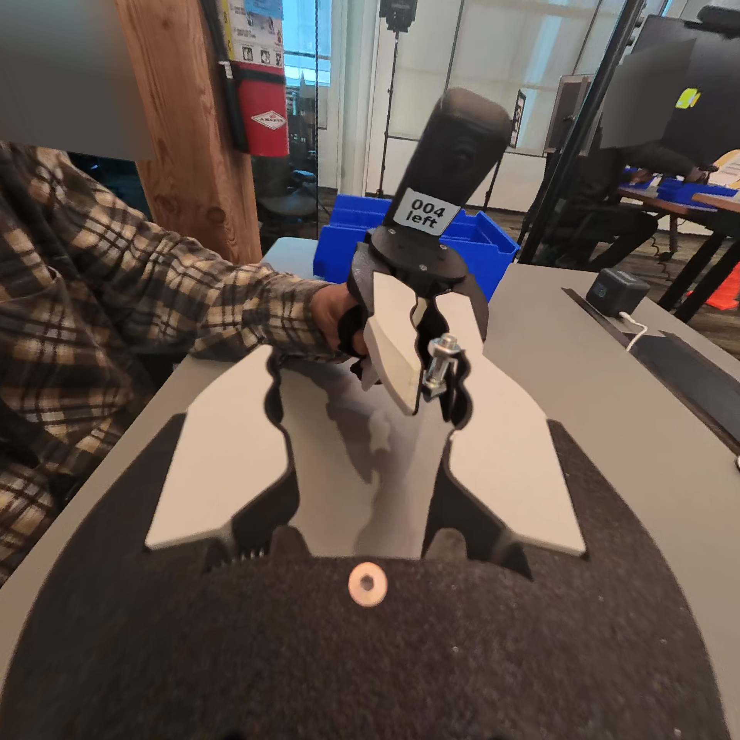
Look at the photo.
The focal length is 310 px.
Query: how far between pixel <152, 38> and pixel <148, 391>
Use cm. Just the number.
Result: 57.7
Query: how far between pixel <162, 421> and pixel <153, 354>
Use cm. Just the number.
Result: 14.4
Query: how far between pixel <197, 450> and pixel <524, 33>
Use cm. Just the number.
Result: 570.7
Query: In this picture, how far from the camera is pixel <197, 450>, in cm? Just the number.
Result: 7.6
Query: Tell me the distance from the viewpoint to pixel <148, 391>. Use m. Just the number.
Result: 0.356
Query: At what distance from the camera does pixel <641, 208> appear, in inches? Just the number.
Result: 81.2
